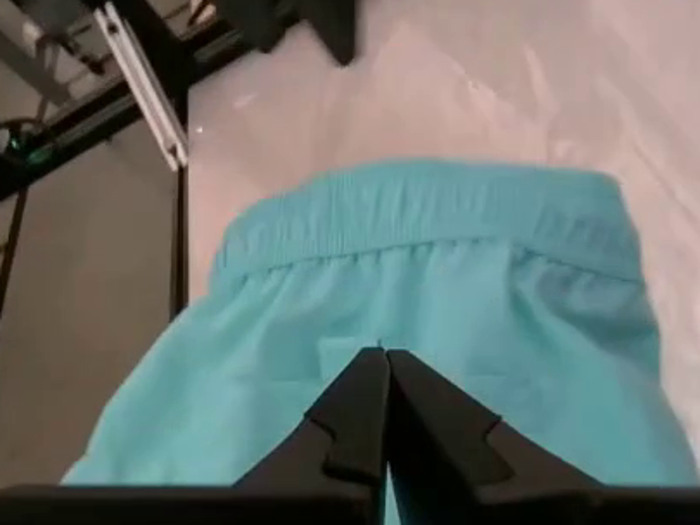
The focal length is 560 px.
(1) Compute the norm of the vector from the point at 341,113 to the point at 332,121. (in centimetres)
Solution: Around 1.0 cm.
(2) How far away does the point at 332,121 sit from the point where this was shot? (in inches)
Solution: Around 17.4 in.
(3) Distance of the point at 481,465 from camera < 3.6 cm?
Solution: No.
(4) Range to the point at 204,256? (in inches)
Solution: Around 16.7 in.
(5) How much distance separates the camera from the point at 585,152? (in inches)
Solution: Around 12.8 in.
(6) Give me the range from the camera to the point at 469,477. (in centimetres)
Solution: Around 6.1 cm.
